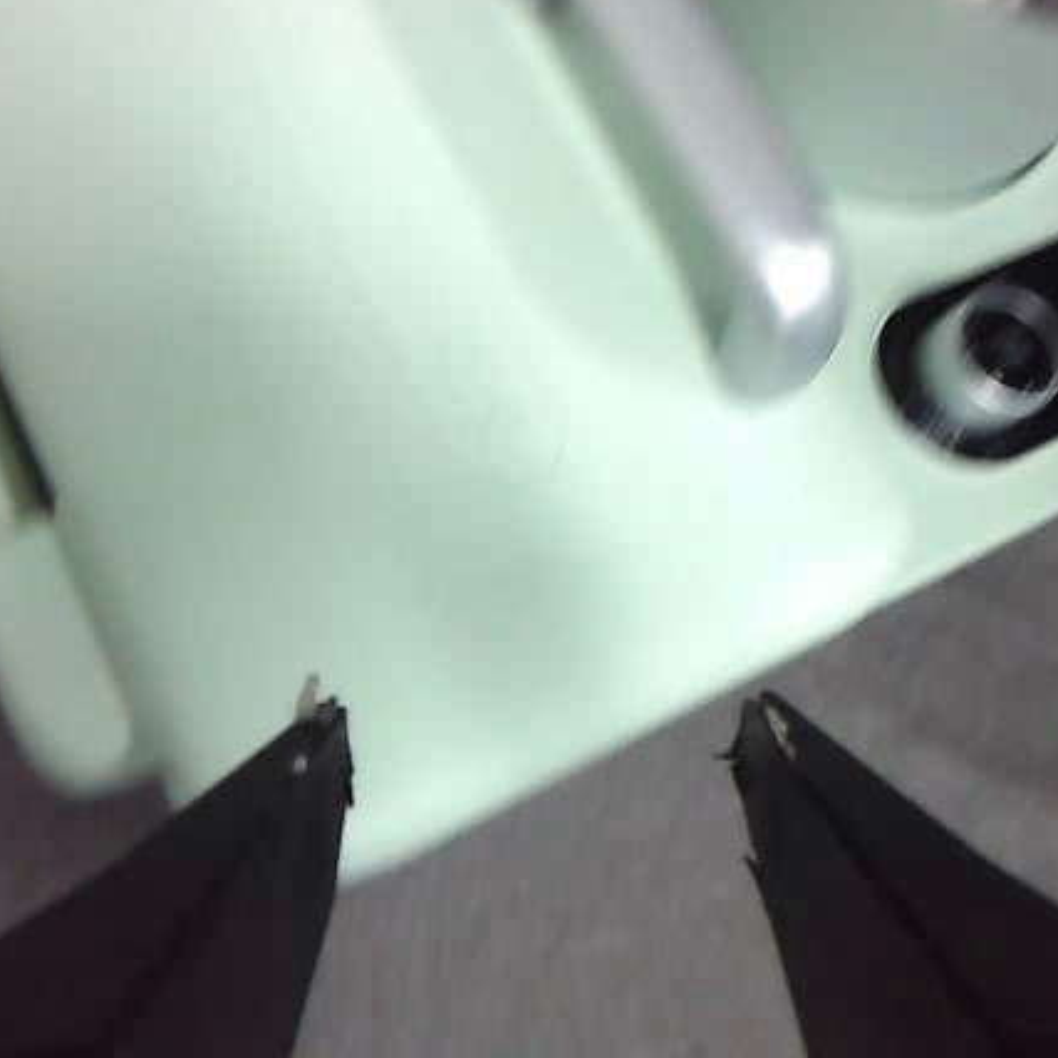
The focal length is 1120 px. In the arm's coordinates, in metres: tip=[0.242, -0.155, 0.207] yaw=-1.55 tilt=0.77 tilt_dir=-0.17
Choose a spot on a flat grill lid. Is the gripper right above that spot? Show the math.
Flat grill lid: pixel (355, 367)
Spot straight below the gripper: (462, 819)
Error right in the image ≈ -0.025 m
Error up in the image ≈ 0.088 m
Image right, in the arm's axes = (cos(yaw), sin(yaw)) = (cos(-1.55), sin(-1.55)) = (0.021, -1.000)
Image up, in the arm's axes = (-sin(yaw), cos(yaw)) = (1.000, 0.021)
Move = error right × image right + error up × image up = -0.025 × (0.021, -1.000) + 0.088 × (1.000, 0.021) = (0.087, 0.027) m
New position = tip + move = (0.242, -0.155) + (0.087, 0.027) = (0.329, -0.128) m
Length of the move = √(0.087² + 0.027²) = 0.091 m
Lined up (within 0.02 m)? 0.091 ≥ 0.02, so no
